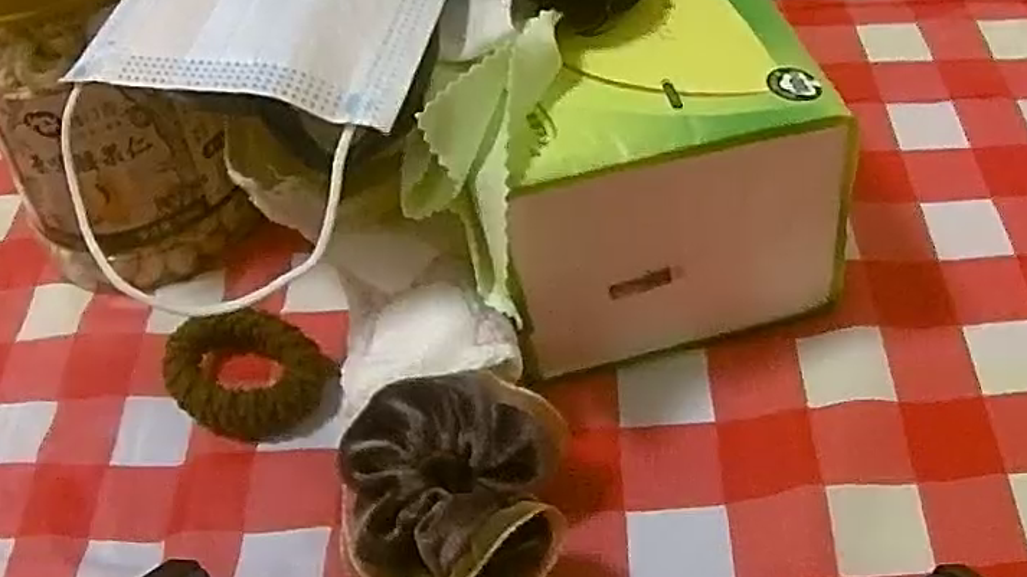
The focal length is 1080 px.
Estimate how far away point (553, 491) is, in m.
0.29
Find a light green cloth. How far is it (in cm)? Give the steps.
Location: (476, 127)
Edges: (405, 146), (525, 165)
Size in the image = sqrt((525 - 405)**2 + (165 - 146)**2) = 121 px
Real size ~ 3.0 cm
Distance from the camera = focal length * real size / size in the image = 1080 * 3.0 / 121 = 26.8 cm
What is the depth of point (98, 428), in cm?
32.6
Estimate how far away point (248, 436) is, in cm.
31.5
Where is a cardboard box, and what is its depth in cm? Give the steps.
Location: (683, 186)
Edges: (528, 158), (836, 94)
Size in the image = sqrt((836 - 528)**2 + (158 - 94)**2) = 315 px
Real size ~ 8.2 cm
Distance from the camera = focal length * real size / size in the image = 1080 * 8.2 / 315 = 28.1 cm
